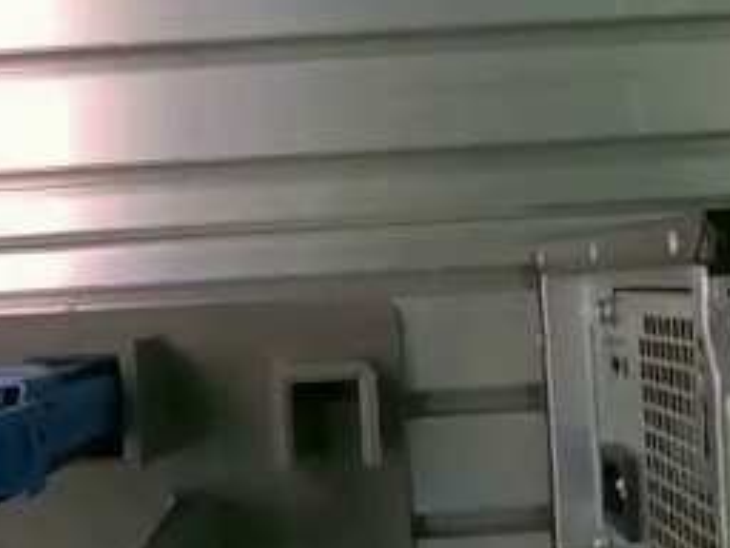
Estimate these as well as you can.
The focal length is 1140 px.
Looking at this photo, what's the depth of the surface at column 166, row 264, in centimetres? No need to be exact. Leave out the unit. 37
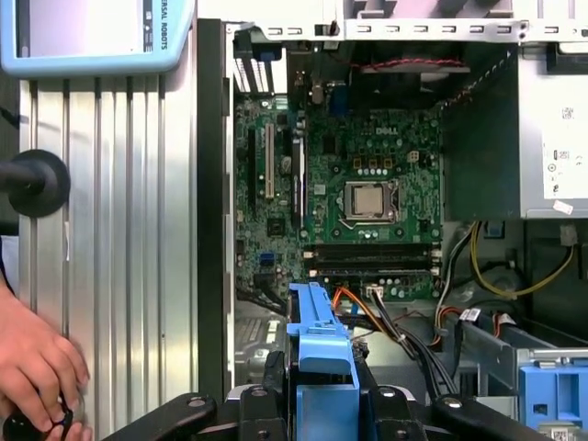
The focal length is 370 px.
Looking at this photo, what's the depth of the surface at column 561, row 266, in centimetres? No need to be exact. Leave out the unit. 36
